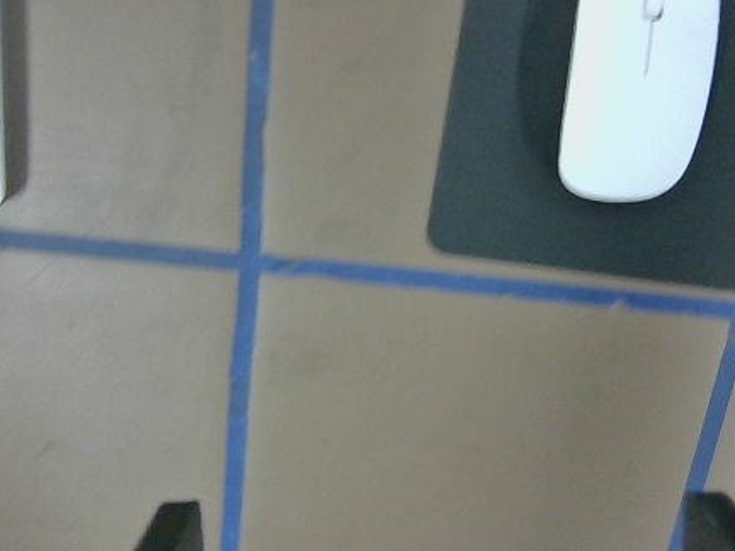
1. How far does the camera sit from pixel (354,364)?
38.7 centimetres
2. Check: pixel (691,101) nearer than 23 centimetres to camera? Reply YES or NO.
NO
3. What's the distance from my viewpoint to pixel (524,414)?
39.8 centimetres
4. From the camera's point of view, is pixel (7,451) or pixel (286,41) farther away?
Pixel (7,451)
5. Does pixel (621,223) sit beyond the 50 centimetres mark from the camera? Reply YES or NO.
NO
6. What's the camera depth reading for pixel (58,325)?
37.8 centimetres
